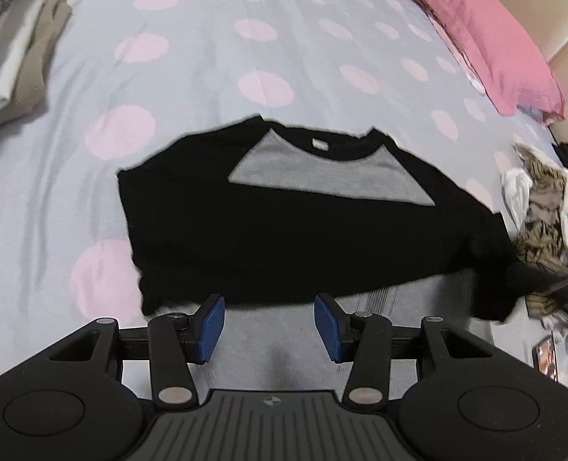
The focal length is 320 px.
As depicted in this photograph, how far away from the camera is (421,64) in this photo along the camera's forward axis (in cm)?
59.4

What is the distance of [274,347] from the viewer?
0.816ft

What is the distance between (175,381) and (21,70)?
341mm

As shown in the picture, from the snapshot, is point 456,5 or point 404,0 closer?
point 456,5

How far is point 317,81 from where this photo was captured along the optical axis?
0.423m

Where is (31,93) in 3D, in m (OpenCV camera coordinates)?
(-0.249, -0.136, 0.227)

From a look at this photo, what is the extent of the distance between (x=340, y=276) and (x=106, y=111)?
28.9 cm

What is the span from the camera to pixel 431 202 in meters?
0.379

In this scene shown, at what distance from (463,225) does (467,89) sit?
46.9cm

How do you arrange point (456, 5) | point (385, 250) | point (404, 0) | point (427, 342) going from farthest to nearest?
point (404, 0) > point (456, 5) > point (385, 250) > point (427, 342)

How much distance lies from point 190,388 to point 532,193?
0.630m

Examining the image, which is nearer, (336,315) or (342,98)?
(336,315)

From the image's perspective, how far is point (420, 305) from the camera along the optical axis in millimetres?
314

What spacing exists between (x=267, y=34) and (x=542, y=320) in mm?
636

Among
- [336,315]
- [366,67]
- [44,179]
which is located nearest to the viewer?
[336,315]

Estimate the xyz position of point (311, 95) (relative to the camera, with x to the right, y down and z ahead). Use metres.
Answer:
(0.037, -0.178, 0.404)

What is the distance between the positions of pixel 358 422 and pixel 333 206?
0.902ft

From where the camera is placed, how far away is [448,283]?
340 mm

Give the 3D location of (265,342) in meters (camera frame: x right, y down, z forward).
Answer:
(-0.014, 0.089, 0.248)

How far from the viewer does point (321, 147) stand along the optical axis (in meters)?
0.352

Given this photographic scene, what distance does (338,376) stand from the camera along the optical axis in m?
0.255

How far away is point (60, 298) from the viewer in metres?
0.206
